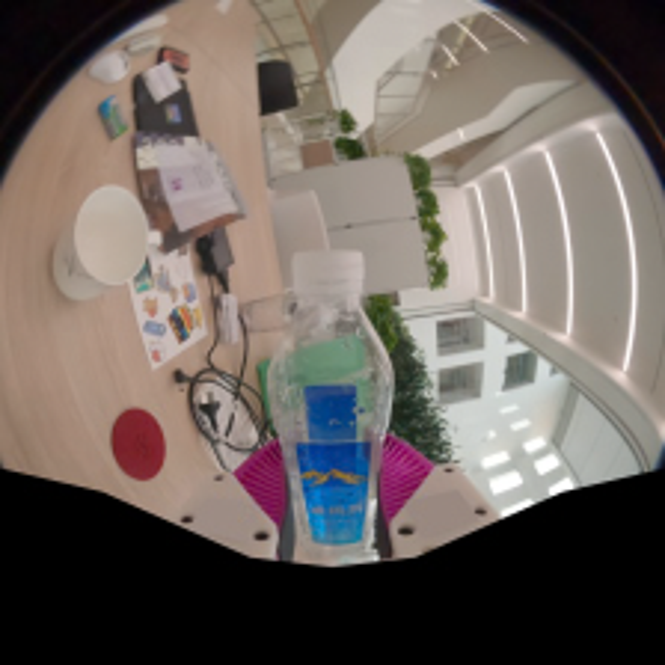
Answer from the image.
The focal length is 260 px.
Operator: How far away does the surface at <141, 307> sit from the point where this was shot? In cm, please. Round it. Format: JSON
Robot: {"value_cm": 26}
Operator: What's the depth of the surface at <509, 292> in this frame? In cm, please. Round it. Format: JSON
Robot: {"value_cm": 512}
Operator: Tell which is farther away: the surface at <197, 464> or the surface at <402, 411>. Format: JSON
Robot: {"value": "surface at <402, 411>"}
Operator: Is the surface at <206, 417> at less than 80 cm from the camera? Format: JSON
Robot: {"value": true}
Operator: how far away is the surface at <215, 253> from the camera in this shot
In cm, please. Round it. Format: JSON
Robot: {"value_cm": 42}
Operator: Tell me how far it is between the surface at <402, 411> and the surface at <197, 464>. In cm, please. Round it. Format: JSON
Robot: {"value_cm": 333}
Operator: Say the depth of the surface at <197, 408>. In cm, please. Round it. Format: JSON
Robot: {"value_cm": 34}
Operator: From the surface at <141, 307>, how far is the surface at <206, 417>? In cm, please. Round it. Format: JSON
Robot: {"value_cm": 19}
